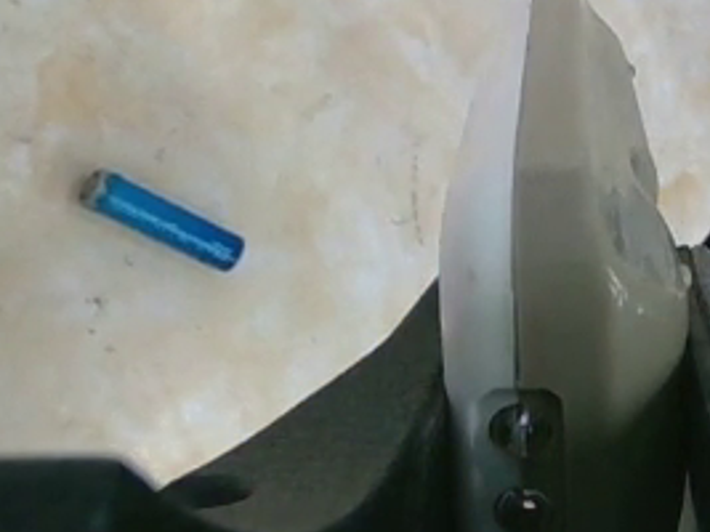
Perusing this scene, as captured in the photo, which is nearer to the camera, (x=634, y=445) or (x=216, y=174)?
(x=634, y=445)

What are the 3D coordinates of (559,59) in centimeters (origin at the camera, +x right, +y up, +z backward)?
(2.1, 2.1, -11.3)

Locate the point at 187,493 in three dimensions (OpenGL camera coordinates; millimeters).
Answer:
(-10, -14, -76)

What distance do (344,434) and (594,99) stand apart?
0.139 feet

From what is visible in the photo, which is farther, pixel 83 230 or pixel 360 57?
pixel 360 57

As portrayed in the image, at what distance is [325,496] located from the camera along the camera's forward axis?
3.06 inches

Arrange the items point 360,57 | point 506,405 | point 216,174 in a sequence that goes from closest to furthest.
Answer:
point 506,405
point 216,174
point 360,57

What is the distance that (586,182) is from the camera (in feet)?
0.326

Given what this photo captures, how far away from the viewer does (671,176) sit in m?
0.445

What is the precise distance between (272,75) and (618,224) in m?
0.247

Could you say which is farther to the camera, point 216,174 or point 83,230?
point 216,174

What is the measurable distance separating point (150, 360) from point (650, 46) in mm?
244

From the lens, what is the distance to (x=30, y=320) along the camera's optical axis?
0.960ft

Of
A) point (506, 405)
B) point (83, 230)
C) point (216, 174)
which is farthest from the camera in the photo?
point (216, 174)

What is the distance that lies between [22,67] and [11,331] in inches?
2.50

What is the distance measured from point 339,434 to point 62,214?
222mm

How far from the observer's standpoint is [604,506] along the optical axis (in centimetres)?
10.1

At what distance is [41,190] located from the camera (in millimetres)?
297

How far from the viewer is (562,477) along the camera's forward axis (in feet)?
0.330

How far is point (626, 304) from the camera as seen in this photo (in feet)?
0.321

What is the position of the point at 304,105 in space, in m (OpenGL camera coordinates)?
(-0.014, 0.048, -0.345)

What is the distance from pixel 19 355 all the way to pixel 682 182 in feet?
0.867

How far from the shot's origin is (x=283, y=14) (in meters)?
0.344
